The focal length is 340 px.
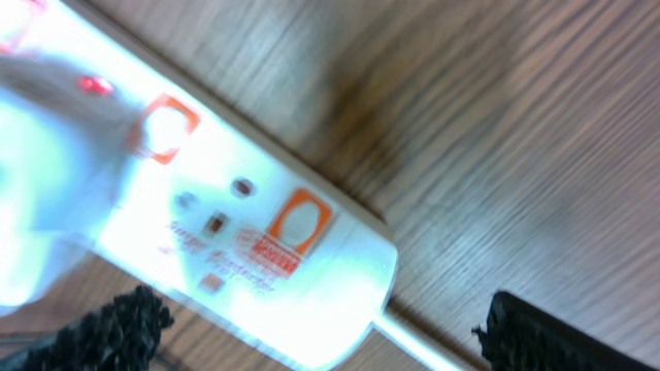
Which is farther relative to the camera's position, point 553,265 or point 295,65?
point 553,265

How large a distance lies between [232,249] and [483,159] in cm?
10.2

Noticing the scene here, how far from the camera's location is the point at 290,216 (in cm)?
11.6

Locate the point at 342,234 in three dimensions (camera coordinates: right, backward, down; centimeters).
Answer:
(0.6, -11.9, 1.8)

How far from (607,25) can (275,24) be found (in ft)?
0.38

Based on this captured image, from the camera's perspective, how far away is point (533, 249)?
0.14m

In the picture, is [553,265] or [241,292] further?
[553,265]

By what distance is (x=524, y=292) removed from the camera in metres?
0.15

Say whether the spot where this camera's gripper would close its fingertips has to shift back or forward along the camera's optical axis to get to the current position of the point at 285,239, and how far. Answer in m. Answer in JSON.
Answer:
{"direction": "forward", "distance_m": 0.023}

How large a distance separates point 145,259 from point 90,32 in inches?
3.05

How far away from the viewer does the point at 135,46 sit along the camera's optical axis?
11.4 cm

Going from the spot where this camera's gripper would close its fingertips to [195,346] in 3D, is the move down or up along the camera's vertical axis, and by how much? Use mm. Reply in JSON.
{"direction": "down", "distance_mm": 47}

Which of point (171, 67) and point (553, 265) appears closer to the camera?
point (171, 67)

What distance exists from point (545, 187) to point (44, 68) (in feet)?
0.60

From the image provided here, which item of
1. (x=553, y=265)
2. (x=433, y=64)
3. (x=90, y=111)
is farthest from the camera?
(x=553, y=265)

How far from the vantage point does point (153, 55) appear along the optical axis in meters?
0.12

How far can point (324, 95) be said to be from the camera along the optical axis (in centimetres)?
12.6

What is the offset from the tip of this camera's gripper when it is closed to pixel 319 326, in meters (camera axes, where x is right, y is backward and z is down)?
(-0.003, -0.035, 0.020)

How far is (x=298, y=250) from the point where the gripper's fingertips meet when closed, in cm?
2.8

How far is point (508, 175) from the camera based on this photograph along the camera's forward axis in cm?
13.5

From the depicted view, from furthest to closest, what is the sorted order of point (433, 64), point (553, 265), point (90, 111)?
1. point (553, 265)
2. point (433, 64)
3. point (90, 111)

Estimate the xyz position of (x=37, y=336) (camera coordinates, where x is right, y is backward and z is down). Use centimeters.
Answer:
(-14.6, -16.7, 7.7)

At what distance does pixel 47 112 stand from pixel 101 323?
51 millimetres

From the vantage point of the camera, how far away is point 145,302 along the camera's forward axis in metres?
0.09

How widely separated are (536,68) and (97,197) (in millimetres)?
153

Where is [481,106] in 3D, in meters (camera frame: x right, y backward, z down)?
(0.058, -0.126, -0.029)

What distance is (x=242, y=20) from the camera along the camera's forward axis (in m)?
0.12
